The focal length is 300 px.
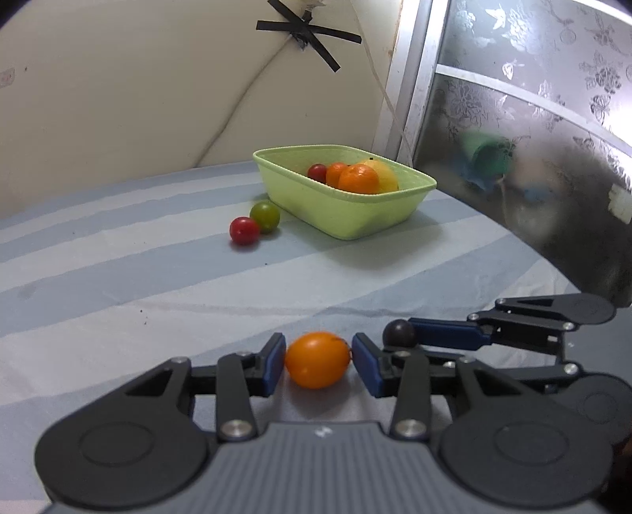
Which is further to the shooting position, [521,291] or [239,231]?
[521,291]

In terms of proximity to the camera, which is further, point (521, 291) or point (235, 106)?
point (235, 106)

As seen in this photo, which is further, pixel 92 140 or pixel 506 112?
pixel 506 112

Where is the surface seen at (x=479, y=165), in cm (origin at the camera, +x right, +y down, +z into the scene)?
(33.7, -22.5, 53.0)

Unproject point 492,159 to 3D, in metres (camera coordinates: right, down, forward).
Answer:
(0.355, -0.232, 0.501)

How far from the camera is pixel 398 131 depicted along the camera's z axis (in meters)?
0.624

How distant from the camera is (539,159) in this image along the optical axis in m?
0.417

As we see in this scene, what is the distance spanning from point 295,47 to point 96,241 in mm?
446

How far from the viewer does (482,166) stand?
0.524 meters

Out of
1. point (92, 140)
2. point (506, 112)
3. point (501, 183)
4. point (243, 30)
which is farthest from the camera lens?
point (501, 183)

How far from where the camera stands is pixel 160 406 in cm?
6.2

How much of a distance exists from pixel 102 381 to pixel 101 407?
95 millimetres

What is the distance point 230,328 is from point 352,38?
1.920 ft

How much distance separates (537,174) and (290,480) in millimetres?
618

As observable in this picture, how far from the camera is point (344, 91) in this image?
0.528m

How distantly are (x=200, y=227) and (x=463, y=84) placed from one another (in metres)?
0.591

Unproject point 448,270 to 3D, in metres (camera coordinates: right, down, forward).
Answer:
(0.124, -0.002, 0.266)

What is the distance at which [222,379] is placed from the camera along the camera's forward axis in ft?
0.266

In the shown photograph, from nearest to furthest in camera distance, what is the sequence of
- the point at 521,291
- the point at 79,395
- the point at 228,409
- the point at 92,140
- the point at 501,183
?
the point at 228,409 → the point at 79,395 → the point at 521,291 → the point at 92,140 → the point at 501,183

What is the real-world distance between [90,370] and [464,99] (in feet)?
2.338

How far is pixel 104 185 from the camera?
13.73 inches

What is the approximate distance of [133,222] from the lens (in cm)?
25.7

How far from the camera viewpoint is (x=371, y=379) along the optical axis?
0.105 metres
